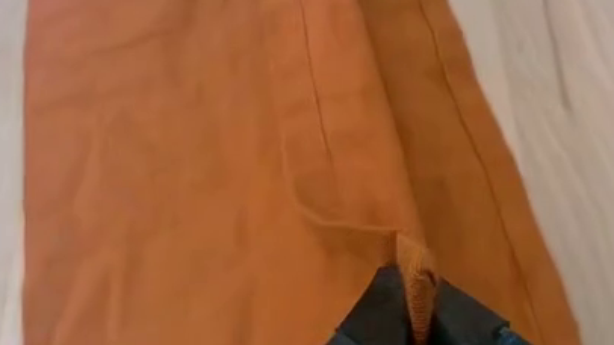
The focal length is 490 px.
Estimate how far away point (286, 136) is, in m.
0.209
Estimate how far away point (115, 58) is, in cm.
24.2
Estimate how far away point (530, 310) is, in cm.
18.6
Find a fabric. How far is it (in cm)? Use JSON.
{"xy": [269, 155], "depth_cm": 21.2}
